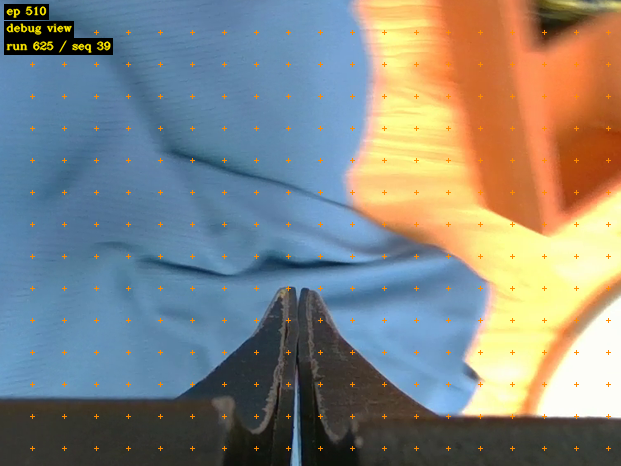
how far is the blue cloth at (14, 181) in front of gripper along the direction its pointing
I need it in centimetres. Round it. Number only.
3
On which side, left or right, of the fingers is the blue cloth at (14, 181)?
left
